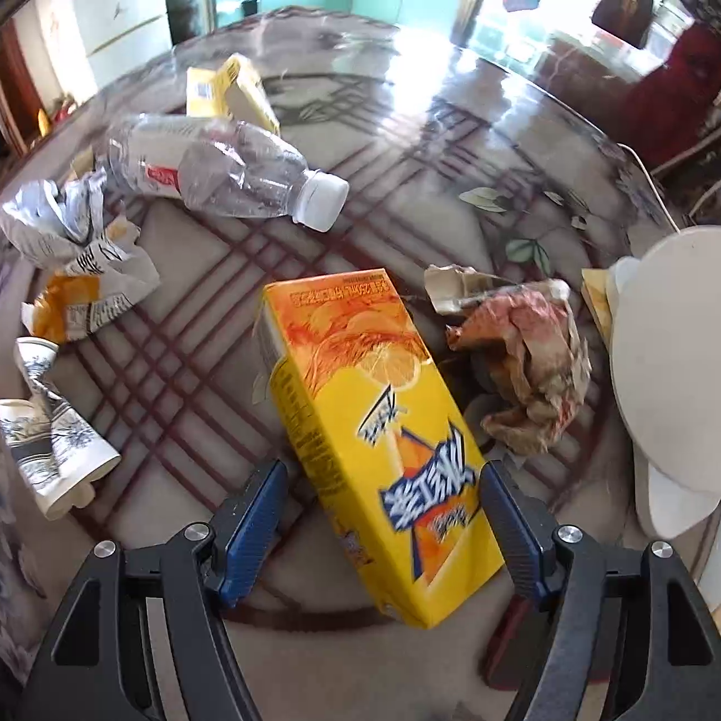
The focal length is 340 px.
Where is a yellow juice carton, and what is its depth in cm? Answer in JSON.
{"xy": [382, 441], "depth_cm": 11.0}
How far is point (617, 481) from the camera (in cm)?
17.4
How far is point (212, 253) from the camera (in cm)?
17.1
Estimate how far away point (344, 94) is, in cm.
22.9
